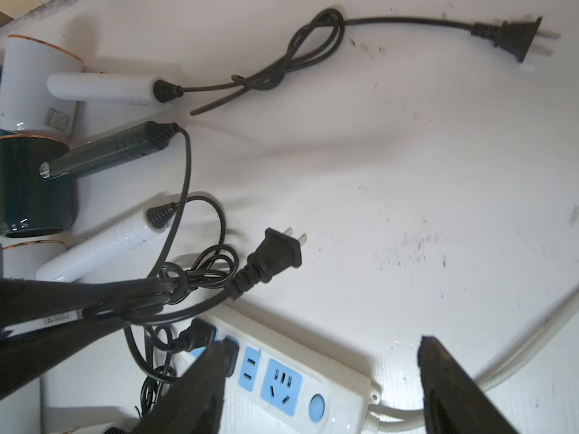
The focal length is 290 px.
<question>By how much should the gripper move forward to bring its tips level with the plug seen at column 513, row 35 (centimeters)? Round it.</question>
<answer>18 centimeters.</answer>
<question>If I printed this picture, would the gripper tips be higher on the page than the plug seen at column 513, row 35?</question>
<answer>No.</answer>
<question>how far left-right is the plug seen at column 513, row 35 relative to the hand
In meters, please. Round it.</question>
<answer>Right: 0.15 meters.</answer>
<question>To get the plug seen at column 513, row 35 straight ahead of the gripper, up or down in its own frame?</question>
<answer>Up.</answer>
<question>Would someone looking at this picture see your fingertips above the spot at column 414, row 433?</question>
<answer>Yes.</answer>
